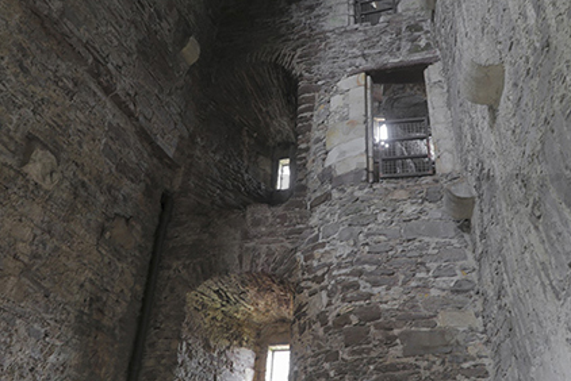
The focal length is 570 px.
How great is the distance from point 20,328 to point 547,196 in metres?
3.55

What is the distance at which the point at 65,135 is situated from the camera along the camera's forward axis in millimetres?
4740

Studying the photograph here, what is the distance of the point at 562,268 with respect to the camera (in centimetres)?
231

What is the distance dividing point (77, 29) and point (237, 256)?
7.96 feet

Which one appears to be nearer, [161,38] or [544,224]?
[544,224]

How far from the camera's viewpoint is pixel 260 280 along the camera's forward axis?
545 centimetres

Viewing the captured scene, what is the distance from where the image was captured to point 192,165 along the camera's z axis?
6212 mm

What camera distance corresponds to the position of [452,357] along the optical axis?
156 inches

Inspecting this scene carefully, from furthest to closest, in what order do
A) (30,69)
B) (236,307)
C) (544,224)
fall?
1. (236,307)
2. (30,69)
3. (544,224)

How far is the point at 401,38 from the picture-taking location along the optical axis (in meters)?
6.02

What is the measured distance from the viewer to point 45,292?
434 centimetres

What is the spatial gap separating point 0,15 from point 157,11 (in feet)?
6.86

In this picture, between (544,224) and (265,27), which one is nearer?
(544,224)

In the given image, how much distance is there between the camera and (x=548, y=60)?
7.32 feet

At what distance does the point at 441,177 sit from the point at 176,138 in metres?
2.82

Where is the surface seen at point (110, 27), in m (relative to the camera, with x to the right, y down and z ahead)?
(-1.61, -1.51, 5.37)

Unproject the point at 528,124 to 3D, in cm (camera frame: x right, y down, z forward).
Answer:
(110, -30, 255)

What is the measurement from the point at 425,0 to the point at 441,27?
0.69 meters

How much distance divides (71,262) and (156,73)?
2225mm

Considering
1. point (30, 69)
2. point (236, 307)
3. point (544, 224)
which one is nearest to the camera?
point (544, 224)

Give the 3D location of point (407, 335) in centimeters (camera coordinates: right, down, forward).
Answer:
(88, 105, 412)

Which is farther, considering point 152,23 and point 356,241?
point 152,23

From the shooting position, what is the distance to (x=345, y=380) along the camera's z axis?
4.09 m
